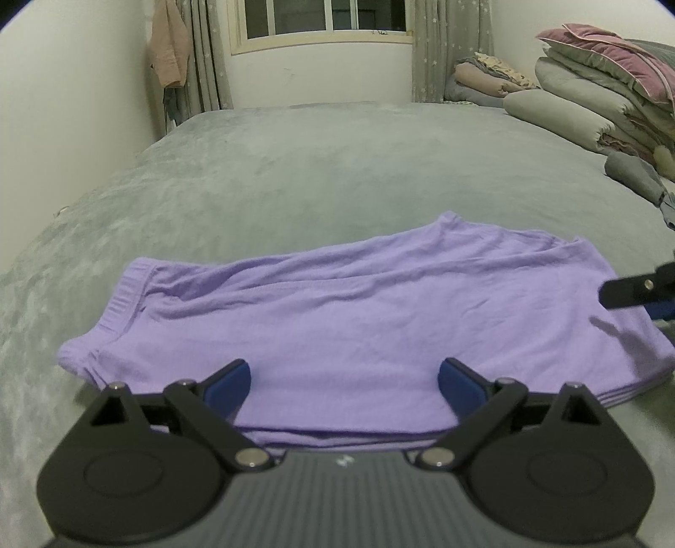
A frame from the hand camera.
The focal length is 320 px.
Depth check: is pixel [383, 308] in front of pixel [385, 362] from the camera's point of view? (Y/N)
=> N
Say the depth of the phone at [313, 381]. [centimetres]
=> Can't see any phone
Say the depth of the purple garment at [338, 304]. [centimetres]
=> About 18.9cm
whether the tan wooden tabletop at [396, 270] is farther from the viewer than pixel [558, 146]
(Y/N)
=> No tan wooden tabletop visible
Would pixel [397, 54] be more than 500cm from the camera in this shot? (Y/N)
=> N
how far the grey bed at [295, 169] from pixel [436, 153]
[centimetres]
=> About 23.9cm
